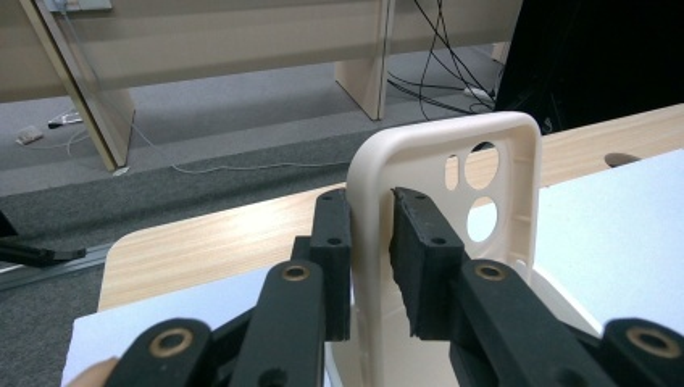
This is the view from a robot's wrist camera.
I need to know: is the case at (452, 200) nearer the camera than the surface at (479, 74) is? Write 1 for yes and 0 for no. 1
I need to know: is the surface at (73, 274) nearer the camera than the surface at (75, 121) is? Write 1 for yes and 0 for no. 1
I need to know: is the surface at (158, 68) nearer the camera than the surface at (165, 116) is? Write 1 for yes and 0 for no. 1
What distance is the surface at (86, 255) from the camera at? Use a full sentence. The surface at (86, 255) has a depth from the camera of 3.8 feet.
How far is the surface at (154, 55) from where the picture was taken? Use a full sentence. In this image, the depth of the surface at (154, 55) is roughly 4.3 feet.
